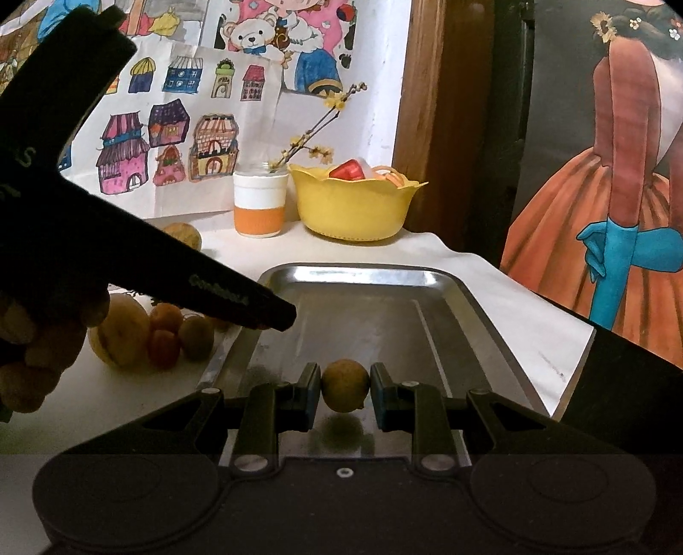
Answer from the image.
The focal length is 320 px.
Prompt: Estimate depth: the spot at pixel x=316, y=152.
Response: 17.5 inches

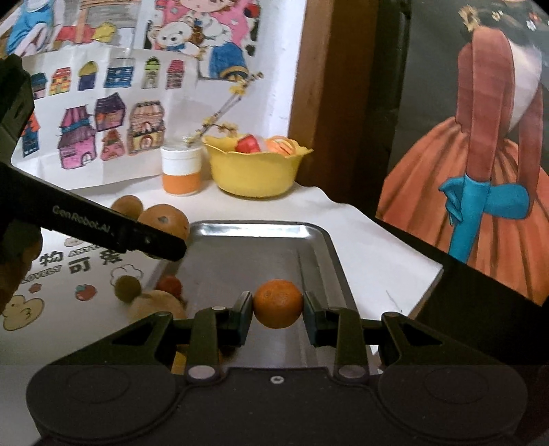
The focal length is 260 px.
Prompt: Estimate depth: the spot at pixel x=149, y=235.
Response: 6.0 inches

